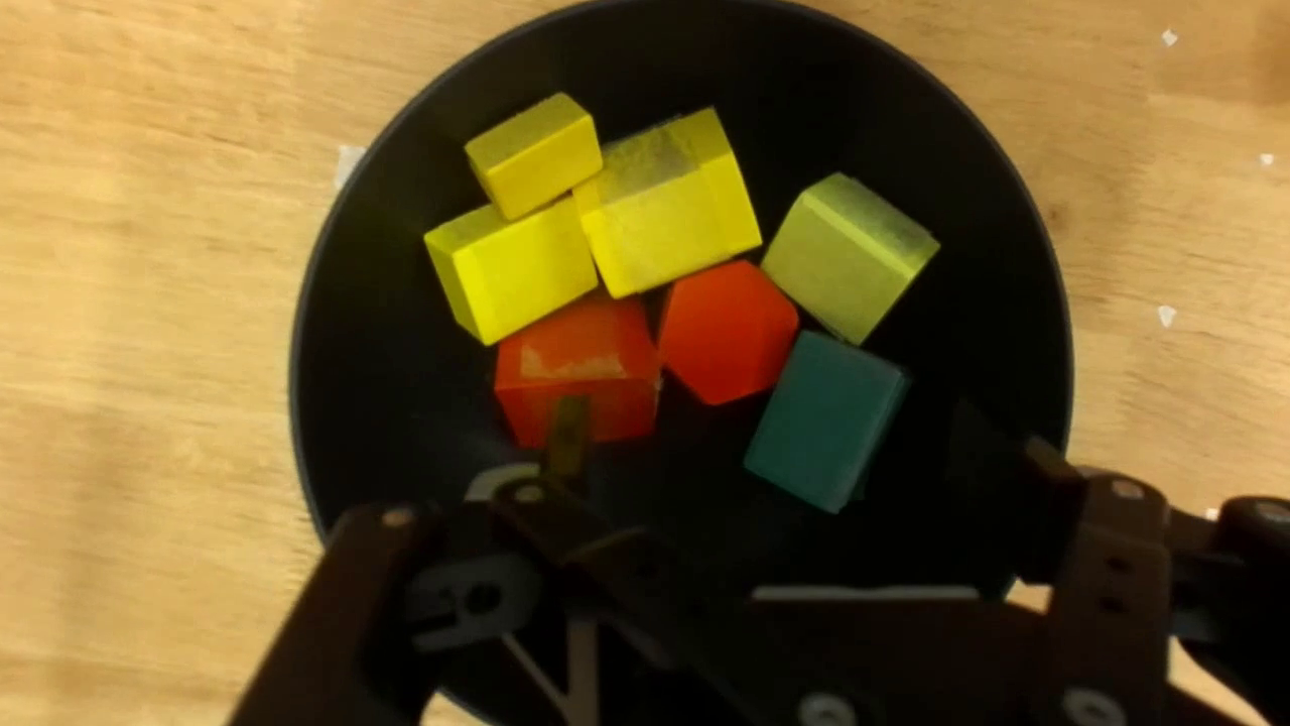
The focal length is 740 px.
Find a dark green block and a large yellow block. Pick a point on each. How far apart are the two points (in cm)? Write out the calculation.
Dark green block: pixel (827, 421), depth ~ 19.4 cm
Large yellow block: pixel (666, 203), depth ~ 18.1 cm
Difference in the image plane ~ 6.9 cm
Depth difference = 19.4 - 18.1 = 1.3 cm
Straight-line distance = sqrt(difference in the image plane**2 + depth difference**2) = sqrt(6.9**2 + 1.3**2) = 7.0 cm
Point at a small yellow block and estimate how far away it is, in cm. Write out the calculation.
Location: (535, 159)
Opposite edges: (483, 186), (594, 125)
Size in the image = sqrt((594 - 483)**2 + (186 - 125)**2) = 127 px
Actual size ~ 2.9 cm
Depth = focal length * actual size / size in the image = 740 * 2.9 / 127 = 16.9 cm
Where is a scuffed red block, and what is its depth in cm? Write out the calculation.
Location: (582, 348)
Opposite edges: (494, 376), (658, 360)
Size in the image = sqrt((658 - 494)**2 + (376 - 360)**2) = 165 px
Actual size ~ 4.2 cm
Depth = focal length * actual size / size in the image = 740 * 4.2 / 165 = 18.8 cm
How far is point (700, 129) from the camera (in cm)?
18.2
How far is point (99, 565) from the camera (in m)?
0.218
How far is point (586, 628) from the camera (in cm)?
9.6
